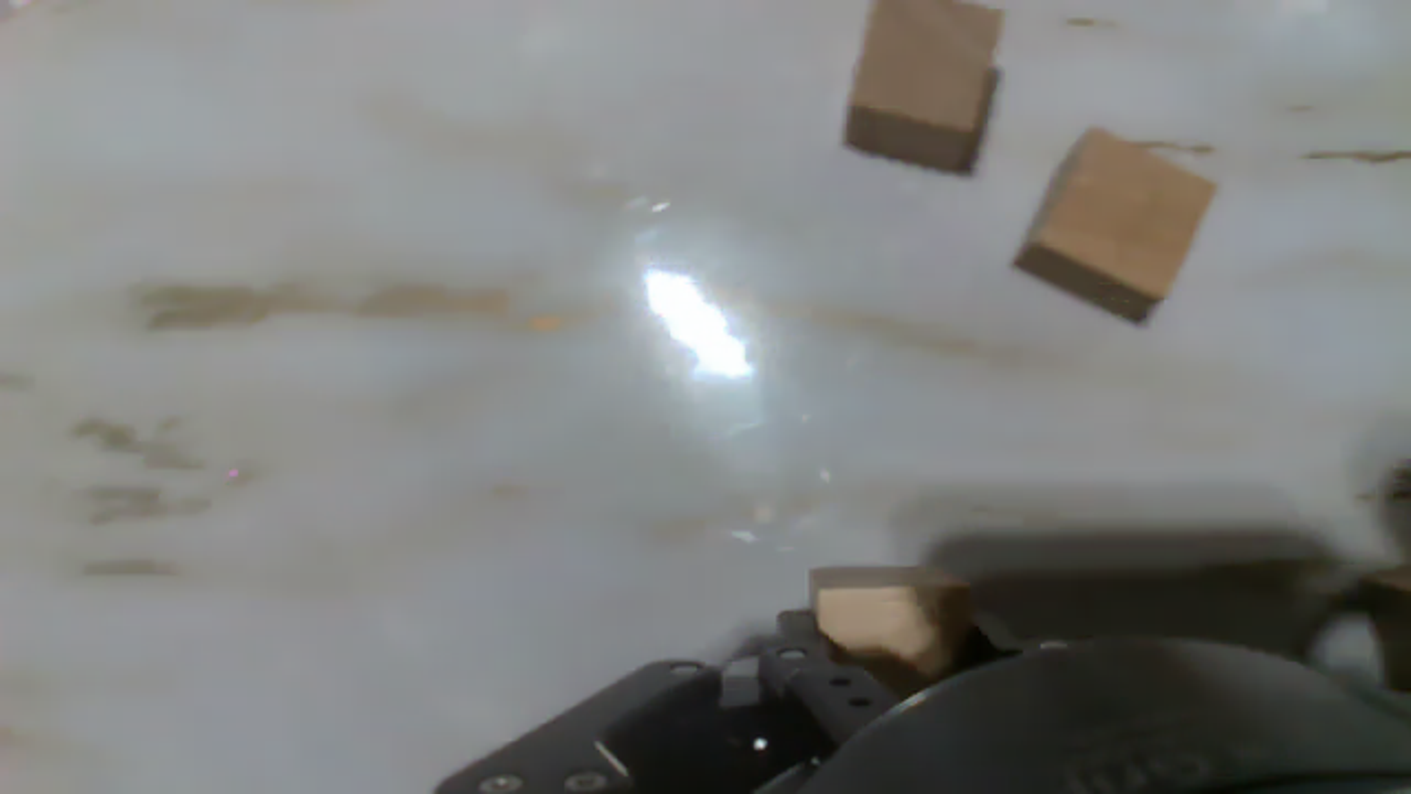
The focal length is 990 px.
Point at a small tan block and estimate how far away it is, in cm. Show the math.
Pixel: (1114, 230)
Opposite edges: (1083, 296), (1150, 152)
Apparent span = √((1150 - 1083)² + (296 - 152)²) = 159 px
Physical span ≈ 3.5 cm
Distance from the camera = focal length · physical span / apparent span = 990 · 3.5 / 159 = 21.8 cm
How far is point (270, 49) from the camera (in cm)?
27.2
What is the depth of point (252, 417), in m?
0.268
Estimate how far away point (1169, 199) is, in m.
0.219
